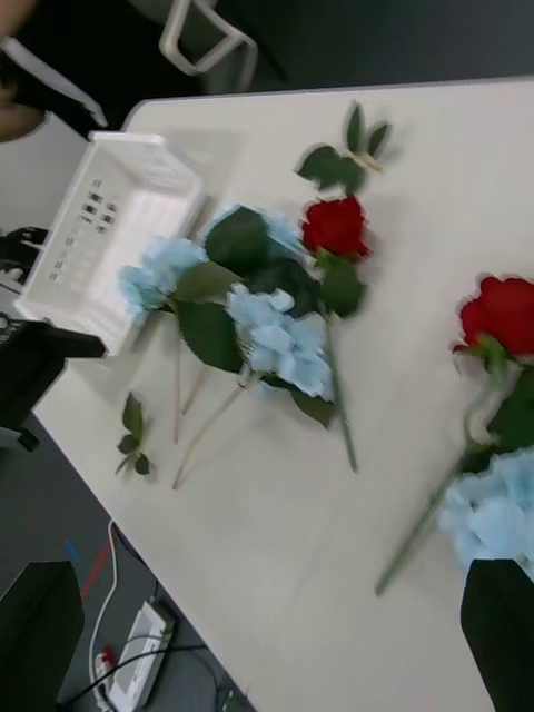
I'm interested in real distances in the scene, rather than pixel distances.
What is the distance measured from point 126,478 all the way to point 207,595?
0.234 m

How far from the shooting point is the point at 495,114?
469 millimetres

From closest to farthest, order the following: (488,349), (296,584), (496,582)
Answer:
1. (496,582)
2. (488,349)
3. (296,584)

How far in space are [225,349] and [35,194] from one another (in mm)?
2327

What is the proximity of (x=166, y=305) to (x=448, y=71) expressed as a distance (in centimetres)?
133.2

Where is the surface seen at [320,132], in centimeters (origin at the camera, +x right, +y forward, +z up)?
(8.6, 62.5, 32.3)

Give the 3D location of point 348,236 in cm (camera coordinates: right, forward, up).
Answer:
(9.8, 48.7, 13.5)

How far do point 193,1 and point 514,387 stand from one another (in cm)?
138.9

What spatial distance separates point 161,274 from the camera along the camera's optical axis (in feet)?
2.048

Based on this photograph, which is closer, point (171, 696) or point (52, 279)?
point (52, 279)

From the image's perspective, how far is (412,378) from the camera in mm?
449

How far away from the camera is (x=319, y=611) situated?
442 millimetres

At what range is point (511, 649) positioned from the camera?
80 millimetres

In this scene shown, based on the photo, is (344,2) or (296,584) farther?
(344,2)

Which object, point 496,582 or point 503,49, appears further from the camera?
point 503,49

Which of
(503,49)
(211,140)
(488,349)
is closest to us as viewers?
(488,349)

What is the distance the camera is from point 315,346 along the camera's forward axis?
0.466 meters

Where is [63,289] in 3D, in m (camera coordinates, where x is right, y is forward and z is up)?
(-0.398, 0.879, 0.137)

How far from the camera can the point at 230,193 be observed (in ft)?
2.346

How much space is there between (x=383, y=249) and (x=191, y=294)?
0.228 meters

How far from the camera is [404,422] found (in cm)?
44.2

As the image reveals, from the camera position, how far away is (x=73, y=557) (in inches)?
75.39

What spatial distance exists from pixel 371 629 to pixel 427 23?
1.837m
